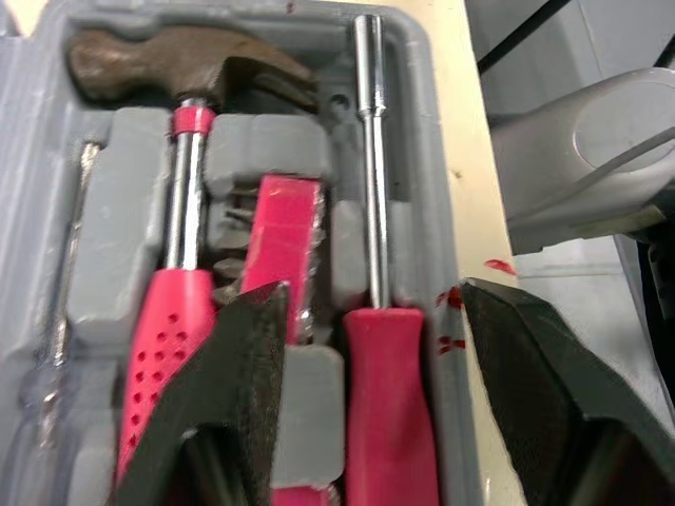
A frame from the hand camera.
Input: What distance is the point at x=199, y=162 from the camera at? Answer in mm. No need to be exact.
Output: 117
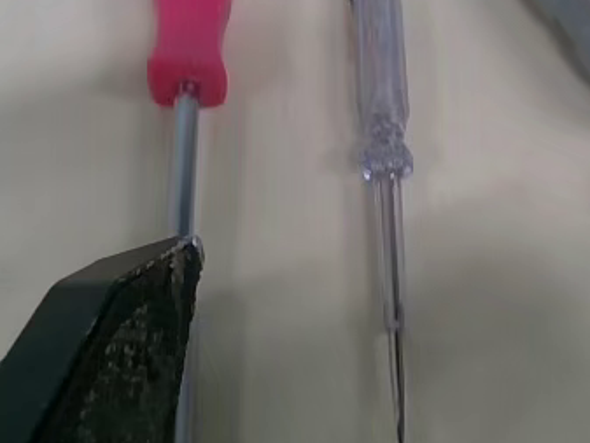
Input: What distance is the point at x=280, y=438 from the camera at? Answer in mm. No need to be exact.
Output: 124
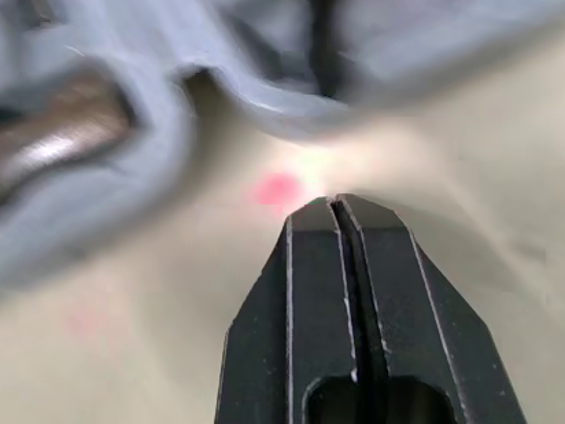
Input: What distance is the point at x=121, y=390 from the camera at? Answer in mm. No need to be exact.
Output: 95
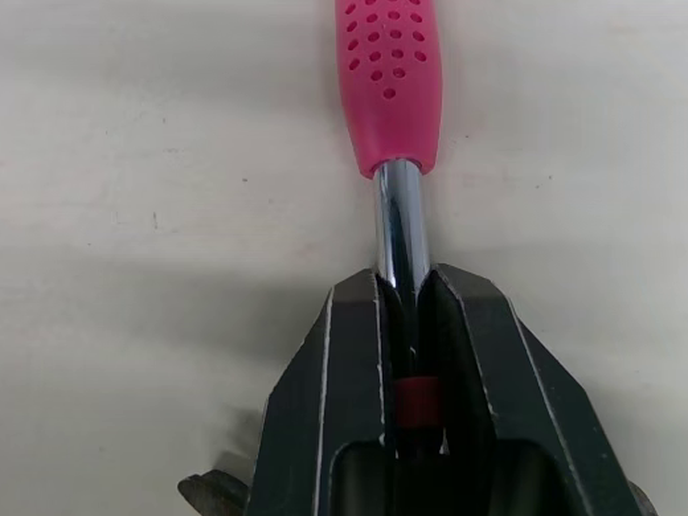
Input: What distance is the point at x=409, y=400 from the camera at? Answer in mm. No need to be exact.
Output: 77
